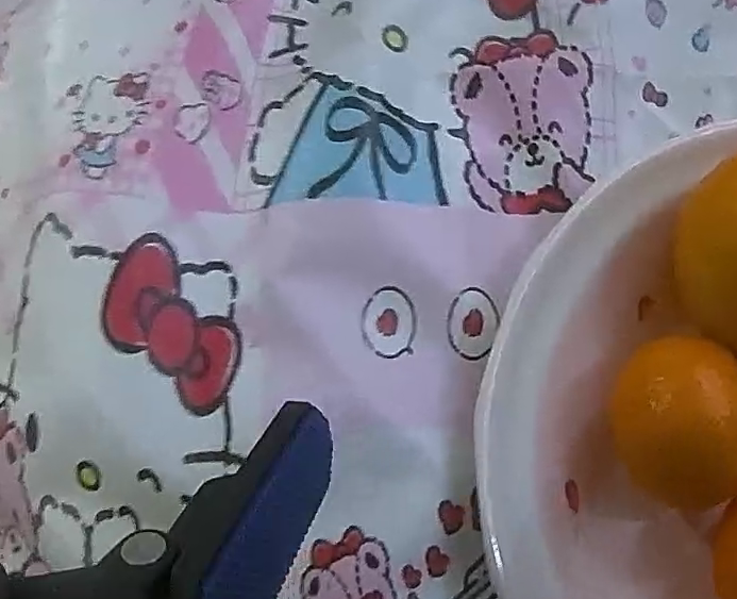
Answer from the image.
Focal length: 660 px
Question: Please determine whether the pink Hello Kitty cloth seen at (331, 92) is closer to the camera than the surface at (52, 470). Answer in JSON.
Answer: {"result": false}

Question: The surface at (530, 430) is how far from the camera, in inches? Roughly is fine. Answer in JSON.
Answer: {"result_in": 6}

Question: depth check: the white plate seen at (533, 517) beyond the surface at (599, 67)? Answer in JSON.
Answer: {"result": false}

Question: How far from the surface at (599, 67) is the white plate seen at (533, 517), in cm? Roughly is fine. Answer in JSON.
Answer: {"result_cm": 13}

